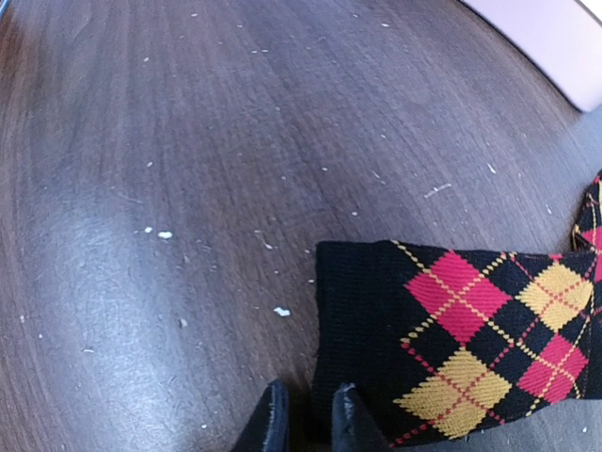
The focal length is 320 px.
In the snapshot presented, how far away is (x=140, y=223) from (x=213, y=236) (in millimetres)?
29

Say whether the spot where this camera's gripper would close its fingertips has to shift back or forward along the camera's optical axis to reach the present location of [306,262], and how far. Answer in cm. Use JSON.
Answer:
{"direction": "forward", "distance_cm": 2.2}

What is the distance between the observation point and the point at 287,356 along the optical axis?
10.0 centimetres

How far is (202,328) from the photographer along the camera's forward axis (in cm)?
9.9

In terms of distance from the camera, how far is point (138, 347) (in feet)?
0.302

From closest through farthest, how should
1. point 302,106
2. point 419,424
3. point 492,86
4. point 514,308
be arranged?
point 419,424 < point 514,308 < point 302,106 < point 492,86

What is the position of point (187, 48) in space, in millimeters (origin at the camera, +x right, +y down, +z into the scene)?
(-64, -95, 146)

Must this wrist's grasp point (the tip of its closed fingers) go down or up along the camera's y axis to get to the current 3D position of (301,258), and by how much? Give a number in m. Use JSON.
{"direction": "up", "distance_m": 0.042}

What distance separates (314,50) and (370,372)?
0.160m

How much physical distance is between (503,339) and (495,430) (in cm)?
4.1

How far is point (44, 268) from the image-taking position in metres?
0.094

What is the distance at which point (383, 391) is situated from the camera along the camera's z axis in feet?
0.297

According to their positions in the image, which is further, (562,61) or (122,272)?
(562,61)

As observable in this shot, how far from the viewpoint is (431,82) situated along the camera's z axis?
169 mm

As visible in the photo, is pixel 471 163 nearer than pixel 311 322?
No

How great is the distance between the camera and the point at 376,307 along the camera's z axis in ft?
0.339

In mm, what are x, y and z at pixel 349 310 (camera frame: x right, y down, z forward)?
(15, 29, 103)

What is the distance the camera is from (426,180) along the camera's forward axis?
13.8 cm

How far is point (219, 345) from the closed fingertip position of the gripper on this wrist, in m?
0.034

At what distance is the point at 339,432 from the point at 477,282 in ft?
0.266

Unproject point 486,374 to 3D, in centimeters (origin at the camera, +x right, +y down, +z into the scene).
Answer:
(7.0, 5.8, 10.1)

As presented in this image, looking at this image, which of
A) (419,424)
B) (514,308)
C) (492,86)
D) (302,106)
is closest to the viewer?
(419,424)

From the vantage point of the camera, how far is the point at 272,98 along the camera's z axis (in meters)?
0.141

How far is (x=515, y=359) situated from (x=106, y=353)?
158 millimetres

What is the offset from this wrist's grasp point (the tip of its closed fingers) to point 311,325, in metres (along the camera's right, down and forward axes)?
(0.000, -0.020, 0.014)

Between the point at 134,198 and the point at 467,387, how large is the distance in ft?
0.474

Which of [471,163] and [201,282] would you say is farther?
[471,163]
